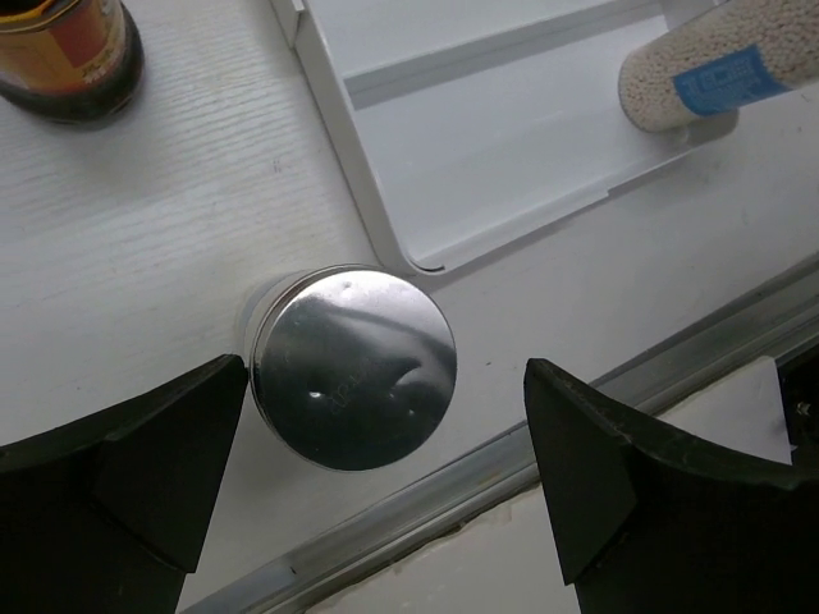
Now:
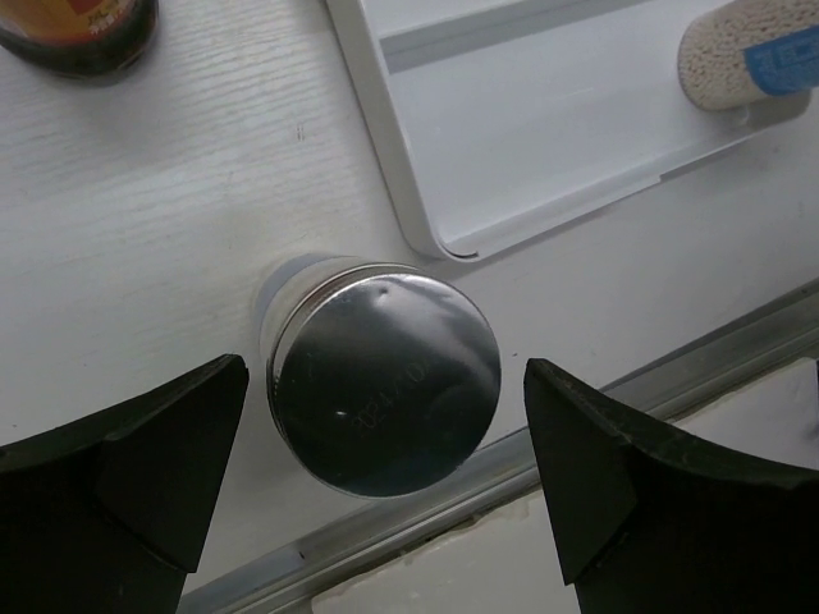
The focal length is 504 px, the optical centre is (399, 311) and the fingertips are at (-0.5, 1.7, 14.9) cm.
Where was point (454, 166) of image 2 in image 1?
[420, 190]
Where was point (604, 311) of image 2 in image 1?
[571, 318]
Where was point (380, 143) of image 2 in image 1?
[350, 172]
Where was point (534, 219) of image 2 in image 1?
[496, 235]
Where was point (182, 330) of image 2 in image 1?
[171, 352]
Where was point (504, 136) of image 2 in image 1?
[465, 162]
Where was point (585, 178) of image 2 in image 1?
[541, 196]
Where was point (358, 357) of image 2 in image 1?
[327, 345]
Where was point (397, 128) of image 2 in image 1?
[364, 157]
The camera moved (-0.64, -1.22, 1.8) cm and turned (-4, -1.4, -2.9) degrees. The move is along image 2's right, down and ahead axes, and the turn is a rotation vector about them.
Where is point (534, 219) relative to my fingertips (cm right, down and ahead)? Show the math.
In image 1: (496, 235)
Lens distortion: small
With the camera's turn undone = (496, 235) rotated by (4, 1.4, 2.9) degrees = (515, 204)
Shift in x = 515 - 534 = -19 px
Pixels from centre = 515 - 399 = 116 px
Depth = (focal length * move right - pixels from centre * move ahead) / shift = (504 * (-0.64) - 116 * 1.8) / (-19) = (-322.56 - 208.8) / (-19) = -531.36 / (-19) = 28.0 cm
Right of the camera = (x - centre x) * depth / focal length = (534 - 399) * 28.0 / 504 = 7.5 cm
Down from the camera = (y - centre y) * depth / focal length = (219 - 311) * 28.0 / 504 = -5.1 cm
From the fingertips = (right, down, depth) - fingertips = (7.5, -5.1, 28.0) - (-0.5, 1.7, 14.9) = (8.0, -6.8, 13.1) cm
Would closing now pinch that exact spot? no
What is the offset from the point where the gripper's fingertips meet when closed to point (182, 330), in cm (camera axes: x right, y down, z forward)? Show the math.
In image 1: (171, 352)
Lens distortion: small
With the camera's turn undone = (171, 352) rotated by (4, 1.4, 2.9) degrees = (185, 305)
Shift in y = 305 - 330 = -25 px
Pixels from centre = 305 - 311 = -6 px
Depth = (focal length * move down - pixels from centre * move ahead) / shift = (504 * (-1.22) - (-6) * 1.8) / (-25) = (-614.88 - (-10.8)) / (-25) = -604.08 / (-25) = 24.2 cm
Right of the camera = (x - centre x) * depth / focal length = (182 - 399) * 24.2 / 504 = -10.4 cm
Down from the camera = (y - centre y) * depth / focal length = (330 - 311) * 24.2 / 504 = 0.9 cm
From the fingertips = (right, down, depth) - fingertips = (-10.4, 0.9, 24.2) - (-0.5, 1.7, 14.9) = (-9.9, -0.8, 9.3) cm
Would closing now pinch that exact spot? no
